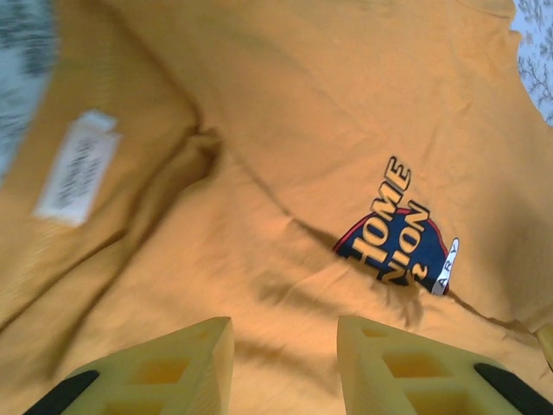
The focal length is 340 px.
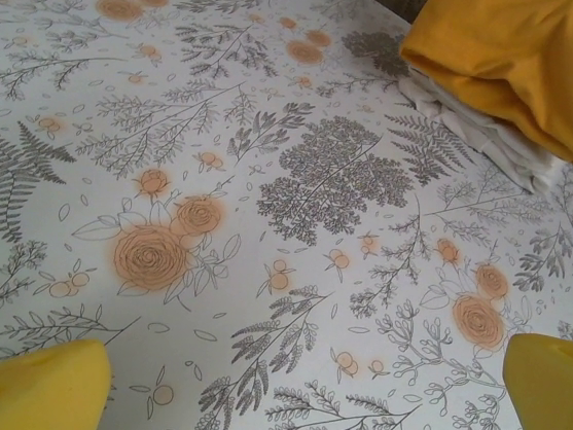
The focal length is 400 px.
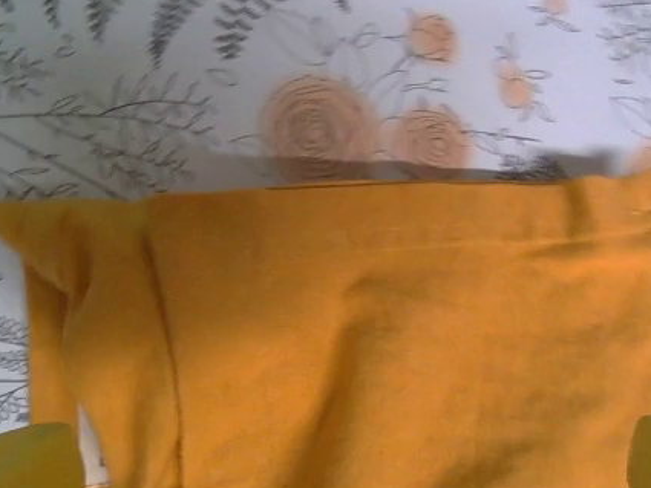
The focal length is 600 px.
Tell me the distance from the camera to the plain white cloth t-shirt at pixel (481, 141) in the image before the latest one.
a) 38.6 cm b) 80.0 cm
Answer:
a
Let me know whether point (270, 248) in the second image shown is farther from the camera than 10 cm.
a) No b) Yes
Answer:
b
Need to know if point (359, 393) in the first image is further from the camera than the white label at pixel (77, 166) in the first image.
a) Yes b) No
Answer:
b
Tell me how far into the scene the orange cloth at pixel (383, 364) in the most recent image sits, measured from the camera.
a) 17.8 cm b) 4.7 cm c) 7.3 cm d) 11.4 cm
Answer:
a
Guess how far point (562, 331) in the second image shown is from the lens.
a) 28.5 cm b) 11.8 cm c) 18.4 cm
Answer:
a
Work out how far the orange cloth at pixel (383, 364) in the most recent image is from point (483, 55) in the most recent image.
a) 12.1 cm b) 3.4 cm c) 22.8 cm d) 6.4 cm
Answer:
a
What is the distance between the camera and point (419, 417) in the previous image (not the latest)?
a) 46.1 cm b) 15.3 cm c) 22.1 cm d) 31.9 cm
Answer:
c
